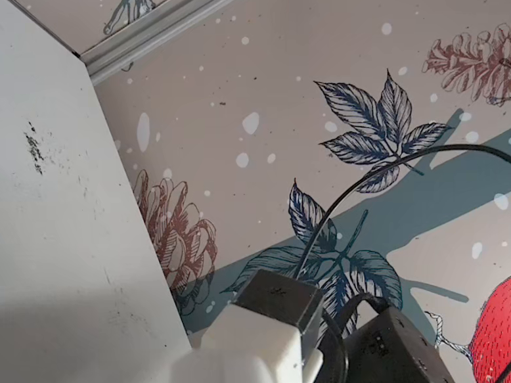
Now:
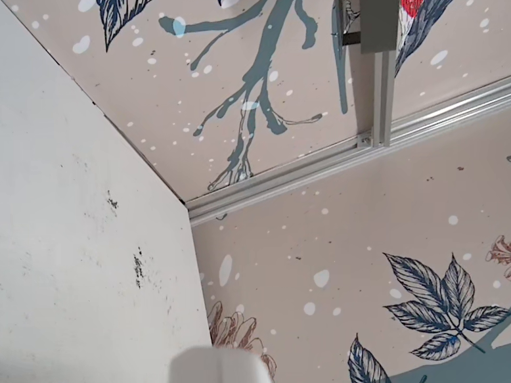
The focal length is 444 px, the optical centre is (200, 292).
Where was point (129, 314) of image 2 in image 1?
[34, 209]
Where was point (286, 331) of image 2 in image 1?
[220, 190]
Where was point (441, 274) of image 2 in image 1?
[376, 96]
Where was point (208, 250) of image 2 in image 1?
[119, 111]
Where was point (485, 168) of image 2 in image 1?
out of view
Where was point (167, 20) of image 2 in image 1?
out of view
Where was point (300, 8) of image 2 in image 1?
out of view
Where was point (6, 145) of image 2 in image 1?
out of view
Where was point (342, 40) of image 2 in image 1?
out of view
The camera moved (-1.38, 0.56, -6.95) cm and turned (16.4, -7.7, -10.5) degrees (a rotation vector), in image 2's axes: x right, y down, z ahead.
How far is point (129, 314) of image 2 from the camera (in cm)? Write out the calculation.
In image 1: (34, 209)
Lens distortion: small, but non-square pixels can throw off triangulation
Estimated depth ≈ 56.2 cm
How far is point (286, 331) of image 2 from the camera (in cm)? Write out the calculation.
In image 1: (220, 190)
Lens distortion: small, but non-square pixels can throw off triangulation
Estimated depth ≈ 87.6 cm
